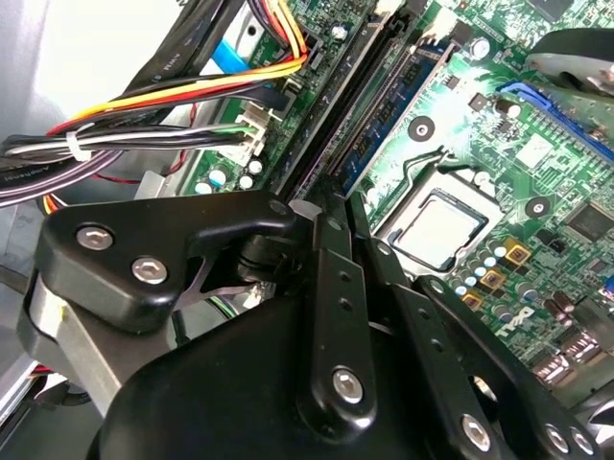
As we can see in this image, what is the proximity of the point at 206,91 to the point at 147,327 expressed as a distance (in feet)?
0.25

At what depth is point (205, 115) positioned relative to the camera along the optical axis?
0.577 ft

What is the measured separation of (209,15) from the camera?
108mm

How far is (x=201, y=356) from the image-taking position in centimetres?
6.7

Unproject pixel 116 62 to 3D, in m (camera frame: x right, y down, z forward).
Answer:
(-0.089, -0.077, 0.177)

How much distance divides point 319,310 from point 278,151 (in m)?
0.11

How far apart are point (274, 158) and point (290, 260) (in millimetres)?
74

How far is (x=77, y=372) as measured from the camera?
2.86 inches

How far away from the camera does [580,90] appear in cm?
12.8

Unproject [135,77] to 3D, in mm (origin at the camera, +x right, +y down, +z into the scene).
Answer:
(-52, -46, 116)

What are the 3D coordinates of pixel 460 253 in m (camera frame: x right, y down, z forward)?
(0.081, 0.014, 0.199)

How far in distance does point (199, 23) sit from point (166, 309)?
0.269 feet

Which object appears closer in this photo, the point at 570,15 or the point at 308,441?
the point at 308,441

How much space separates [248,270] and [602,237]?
7.63 inches

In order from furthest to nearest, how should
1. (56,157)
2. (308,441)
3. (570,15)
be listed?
1. (570,15)
2. (56,157)
3. (308,441)

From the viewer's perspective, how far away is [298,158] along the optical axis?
162 mm

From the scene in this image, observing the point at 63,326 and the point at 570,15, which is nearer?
the point at 63,326

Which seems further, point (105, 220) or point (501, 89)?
point (501, 89)

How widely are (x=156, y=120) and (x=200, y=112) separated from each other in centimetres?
5.0

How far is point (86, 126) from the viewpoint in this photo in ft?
0.40

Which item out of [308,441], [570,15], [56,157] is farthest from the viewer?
[570,15]

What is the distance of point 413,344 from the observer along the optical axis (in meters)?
0.09

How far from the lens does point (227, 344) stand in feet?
0.24
